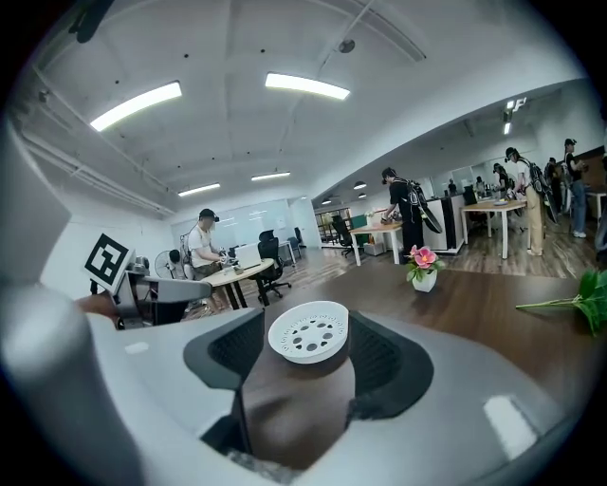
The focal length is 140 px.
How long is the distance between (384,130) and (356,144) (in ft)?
2.696

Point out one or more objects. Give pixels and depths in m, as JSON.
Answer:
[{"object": "tray", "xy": [308, 330], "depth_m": 0.357}]

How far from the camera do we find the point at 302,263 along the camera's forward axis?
4.322m

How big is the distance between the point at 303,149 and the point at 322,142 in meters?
0.680

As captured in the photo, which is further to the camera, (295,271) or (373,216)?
(295,271)

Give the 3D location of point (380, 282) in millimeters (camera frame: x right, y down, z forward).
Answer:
(295, 155, 521)

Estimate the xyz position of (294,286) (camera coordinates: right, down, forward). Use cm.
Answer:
(-23.2, 83.6, 270.9)

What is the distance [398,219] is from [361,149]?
192.1cm

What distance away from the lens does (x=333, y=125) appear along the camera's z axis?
3156 mm

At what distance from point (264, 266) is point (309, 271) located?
1.866m

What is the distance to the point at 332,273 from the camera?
2798 mm

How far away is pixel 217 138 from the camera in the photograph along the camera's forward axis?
2669 mm

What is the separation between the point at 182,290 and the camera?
0.522 feet

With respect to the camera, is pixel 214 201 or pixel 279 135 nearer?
pixel 279 135

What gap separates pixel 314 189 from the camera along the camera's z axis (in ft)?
17.459

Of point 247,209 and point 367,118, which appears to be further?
point 247,209

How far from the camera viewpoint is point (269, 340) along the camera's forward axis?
0.991ft

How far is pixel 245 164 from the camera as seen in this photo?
4110 millimetres
